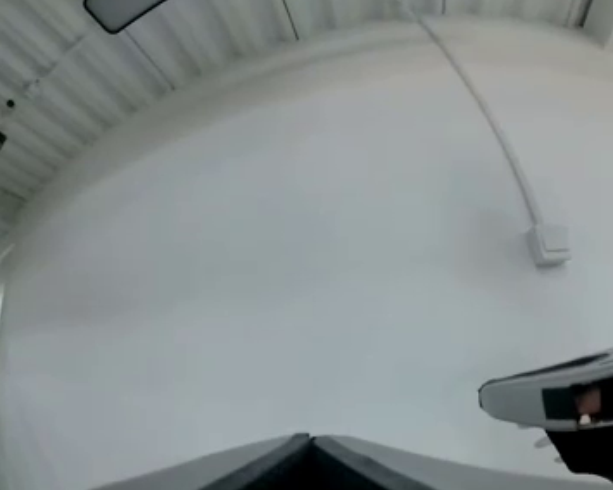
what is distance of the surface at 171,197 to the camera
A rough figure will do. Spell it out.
Ninety-nine centimetres

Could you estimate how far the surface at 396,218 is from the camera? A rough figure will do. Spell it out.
Sixty-eight centimetres

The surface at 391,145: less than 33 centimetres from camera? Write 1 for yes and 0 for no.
0

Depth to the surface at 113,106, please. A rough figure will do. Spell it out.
One hundred forty-four centimetres

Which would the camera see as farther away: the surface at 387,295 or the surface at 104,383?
The surface at 104,383

